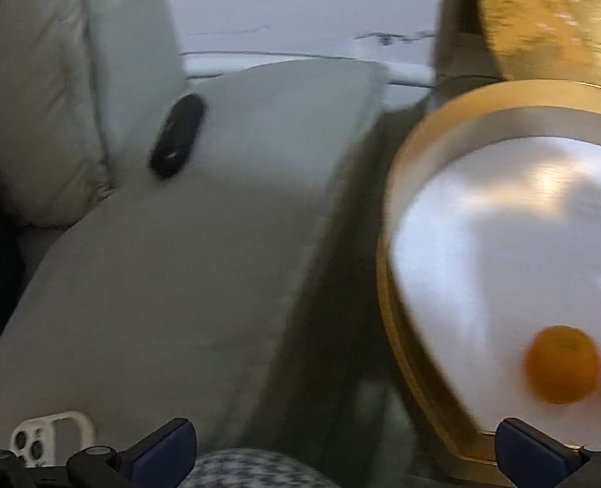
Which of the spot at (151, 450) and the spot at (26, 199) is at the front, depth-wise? spot at (151, 450)
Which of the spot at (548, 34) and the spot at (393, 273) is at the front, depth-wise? spot at (393, 273)
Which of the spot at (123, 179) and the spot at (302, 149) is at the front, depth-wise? spot at (302, 149)
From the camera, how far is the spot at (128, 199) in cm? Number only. 41.7
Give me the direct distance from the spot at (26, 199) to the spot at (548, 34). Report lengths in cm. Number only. 57.9
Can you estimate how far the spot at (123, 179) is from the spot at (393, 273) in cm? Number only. 34.1
